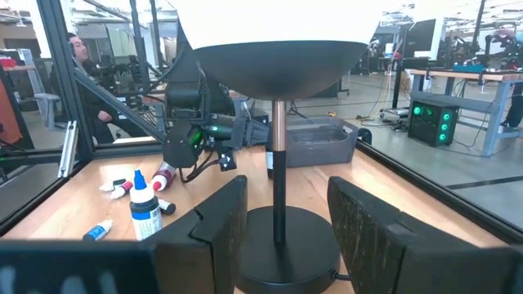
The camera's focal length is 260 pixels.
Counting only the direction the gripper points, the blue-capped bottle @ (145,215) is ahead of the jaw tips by 18.4 cm.
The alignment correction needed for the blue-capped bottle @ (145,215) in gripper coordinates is 15.8 cm left and 14.3 cm down.
